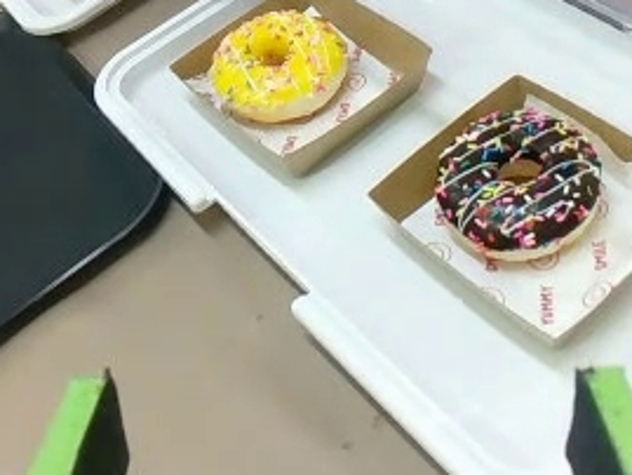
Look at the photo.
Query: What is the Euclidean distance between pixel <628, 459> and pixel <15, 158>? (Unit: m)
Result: Around 0.579 m, point to point.
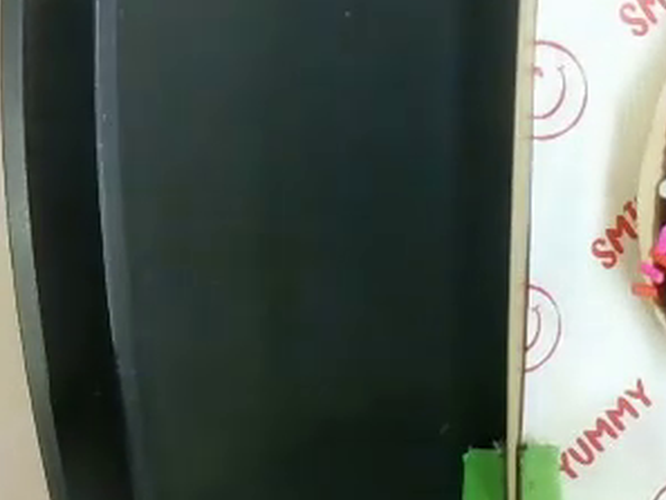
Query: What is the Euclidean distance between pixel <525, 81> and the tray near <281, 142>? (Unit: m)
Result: Around 0.048 m, point to point.
